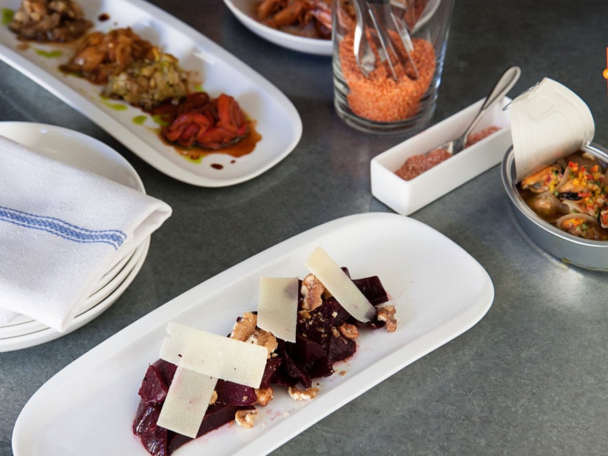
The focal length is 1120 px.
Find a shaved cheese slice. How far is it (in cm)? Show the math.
Location: (214, 355)
Endpoints: (164, 340), (263, 370)
Apparent size = √((263 − 164)² + (370 − 340)²) = 103 px
True size ≈ 6.1 cm
Depth = focal length × true size ÷ apparent size = 1120 × 6.1 ÷ 103 = 66.3 cm
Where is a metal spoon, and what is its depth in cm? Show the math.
Location: (485, 106)
Endpoints: (449, 152), (518, 67)
Apparent size = √((518 − 449)² + (152 − 67)²) = 109 px
True size ≈ 8.2 cm
Depth = focal length × true size ÷ apparent size = 1120 × 8.2 ÷ 109 = 84.3 cm
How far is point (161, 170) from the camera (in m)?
0.818
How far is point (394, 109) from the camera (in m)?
0.853
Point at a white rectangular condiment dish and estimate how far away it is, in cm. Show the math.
Location: (444, 170)
Endpoints: (375, 196), (509, 122)
Apparent size = √((509 − 375)² + (196 − 122)²) = 153 px
True size ≈ 11.0 cm
Depth = focal length × true size ÷ apparent size = 1120 × 11.0 ÷ 153 = 80.5 cm
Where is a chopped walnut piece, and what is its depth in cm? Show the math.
Location: (253, 333)
Endpoints: (236, 322), (276, 348)
Apparent size = √((276 − 236)² + (348 − 322)²) = 48 px
True size ≈ 2.9 cm
Depth = focal length × true size ÷ apparent size = 1120 × 2.9 ÷ 48 = 67.7 cm
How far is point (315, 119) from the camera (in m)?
0.897
